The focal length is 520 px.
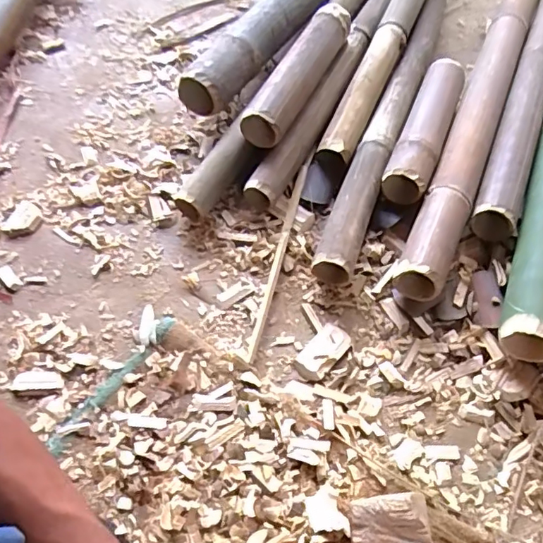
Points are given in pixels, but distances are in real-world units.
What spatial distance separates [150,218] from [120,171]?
8.7 centimetres

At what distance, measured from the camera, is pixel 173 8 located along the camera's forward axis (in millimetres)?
892

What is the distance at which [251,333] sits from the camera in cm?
59.7

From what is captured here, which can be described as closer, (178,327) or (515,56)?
(178,327)

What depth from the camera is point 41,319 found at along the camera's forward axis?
606 millimetres

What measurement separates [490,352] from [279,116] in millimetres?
378

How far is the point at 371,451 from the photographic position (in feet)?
1.726

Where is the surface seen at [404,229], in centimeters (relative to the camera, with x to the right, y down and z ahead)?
(16.6, -5.2, 63.9)

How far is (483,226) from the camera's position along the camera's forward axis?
0.626 metres

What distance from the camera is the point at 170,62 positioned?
0.811 meters

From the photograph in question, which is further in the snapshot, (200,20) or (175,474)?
(200,20)

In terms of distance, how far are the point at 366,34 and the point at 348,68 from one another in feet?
0.278

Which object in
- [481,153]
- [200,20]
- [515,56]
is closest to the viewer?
[481,153]

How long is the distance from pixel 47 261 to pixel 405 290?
428mm

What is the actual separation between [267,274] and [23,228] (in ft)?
1.005

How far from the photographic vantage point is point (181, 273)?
2.097 feet

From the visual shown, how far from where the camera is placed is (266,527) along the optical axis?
479 millimetres

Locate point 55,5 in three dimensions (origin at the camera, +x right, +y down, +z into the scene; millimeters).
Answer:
(-340, -420, 872)

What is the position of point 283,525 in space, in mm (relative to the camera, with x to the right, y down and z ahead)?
(12, 241, 480)

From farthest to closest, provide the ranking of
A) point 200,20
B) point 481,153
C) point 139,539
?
point 200,20 → point 481,153 → point 139,539

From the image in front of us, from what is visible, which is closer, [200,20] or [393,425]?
[393,425]

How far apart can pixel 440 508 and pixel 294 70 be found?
1.791ft

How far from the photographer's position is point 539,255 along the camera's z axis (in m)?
0.567
